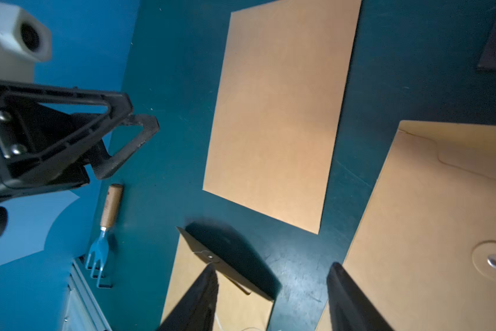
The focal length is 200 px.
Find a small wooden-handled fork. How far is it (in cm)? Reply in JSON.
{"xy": [99, 247], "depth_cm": 40.5}
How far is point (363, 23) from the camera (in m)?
0.189
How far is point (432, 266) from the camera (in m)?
0.150
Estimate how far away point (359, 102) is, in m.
0.187
